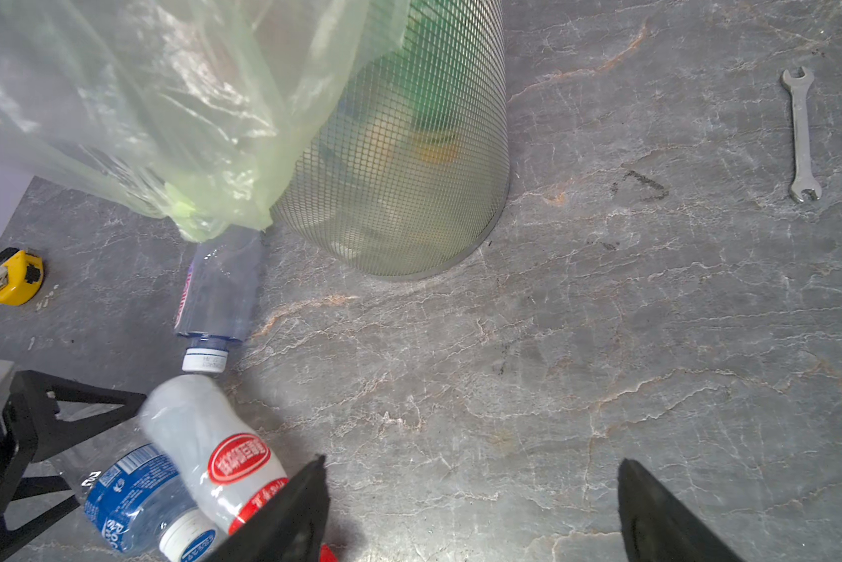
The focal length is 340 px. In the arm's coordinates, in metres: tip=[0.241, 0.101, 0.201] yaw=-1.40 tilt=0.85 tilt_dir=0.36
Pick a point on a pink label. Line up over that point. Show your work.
Pink label: pixel (218, 289)
Spot straight below the gripper: (518, 443)
Offset right in the image ≈ -0.281 m
Offset up in the image ≈ 0.129 m
Image right, in the arm's axes = (cos(yaw), sin(yaw)) = (cos(-1.40), sin(-1.40)) = (0.170, -0.985)
Image up, in the arm's axes = (-sin(yaw), cos(yaw)) = (0.985, 0.170)
Move = offset right × image right + offset up × image up = -0.281 × (0.170, -0.985) + 0.129 × (0.985, 0.170) = (0.079, 0.299) m
Target = tip + move = (0.241, 0.101) + (0.079, 0.299) = (0.320, 0.400) m
Distance to move = √(0.079² + 0.299²) = 0.309 m
Lined up already (within 0.02 m)? 0.309 ≥ 0.02, so no
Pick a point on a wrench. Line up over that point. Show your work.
Wrench: pixel (800, 135)
Spot straight below the gripper: (518, 443)
Offset right in the image ≈ 0.263 m
Offset up in the image ≈ 0.239 m
Image right, in the arm's axes = (cos(yaw), sin(yaw)) = (cos(-1.40), sin(-1.40)) = (0.170, -0.985)
Image up, in the arm's axes = (-sin(yaw), cos(yaw)) = (0.985, 0.170)
Move = offset right × image right + offset up × image up = 0.263 × (0.170, -0.985) + 0.239 × (0.985, 0.170) = (0.280, -0.218) m
Target = tip + move = (0.241, 0.101) + (0.280, -0.218) = (0.521, -0.117) m
Distance to move = √(0.280² + (-0.218)²) = 0.355 m
Lined up already (within 0.02 m)? 0.355 ≥ 0.02, so no
